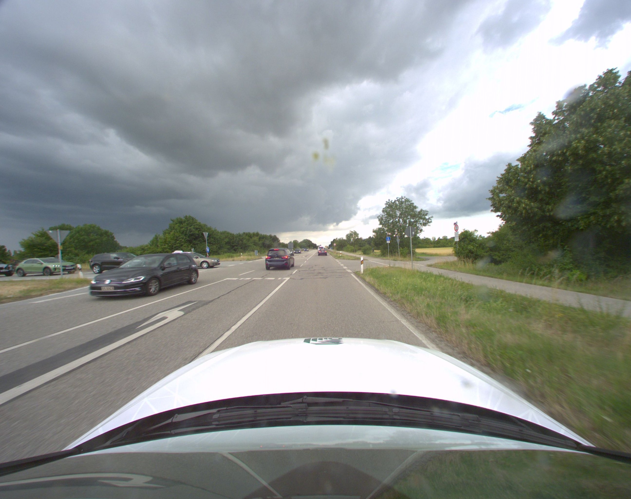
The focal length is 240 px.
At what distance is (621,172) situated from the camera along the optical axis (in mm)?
8089

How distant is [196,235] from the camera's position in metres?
49.9

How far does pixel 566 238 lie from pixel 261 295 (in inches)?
592

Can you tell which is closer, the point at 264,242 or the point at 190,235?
the point at 190,235

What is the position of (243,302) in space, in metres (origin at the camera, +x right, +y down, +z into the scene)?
(-2.26, 1.57, 6.98)

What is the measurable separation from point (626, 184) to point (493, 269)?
7440 mm

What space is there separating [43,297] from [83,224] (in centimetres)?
5063

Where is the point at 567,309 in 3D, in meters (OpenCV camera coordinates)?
(4.91, 1.21, 4.69)

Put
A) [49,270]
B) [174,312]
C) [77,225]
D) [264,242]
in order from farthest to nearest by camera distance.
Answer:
[264,242]
[77,225]
[49,270]
[174,312]

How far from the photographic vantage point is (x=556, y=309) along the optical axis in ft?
15.2

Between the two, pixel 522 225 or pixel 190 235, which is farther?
pixel 190 235

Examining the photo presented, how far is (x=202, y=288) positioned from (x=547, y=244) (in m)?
18.6

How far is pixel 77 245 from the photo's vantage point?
41.8 meters

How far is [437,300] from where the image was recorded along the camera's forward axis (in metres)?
5.75

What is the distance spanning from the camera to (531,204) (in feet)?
32.9

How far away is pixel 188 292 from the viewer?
28.0 feet

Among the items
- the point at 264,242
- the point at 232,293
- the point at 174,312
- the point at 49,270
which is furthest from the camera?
the point at 264,242

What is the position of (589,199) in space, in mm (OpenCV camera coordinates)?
(10212, -1800, 8926)

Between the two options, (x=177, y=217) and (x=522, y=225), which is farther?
(x=177, y=217)

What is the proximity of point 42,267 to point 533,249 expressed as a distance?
3591 centimetres

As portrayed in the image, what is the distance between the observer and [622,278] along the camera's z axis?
9478 millimetres

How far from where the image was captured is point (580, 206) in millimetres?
9554

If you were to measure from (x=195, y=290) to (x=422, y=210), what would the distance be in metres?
30.9
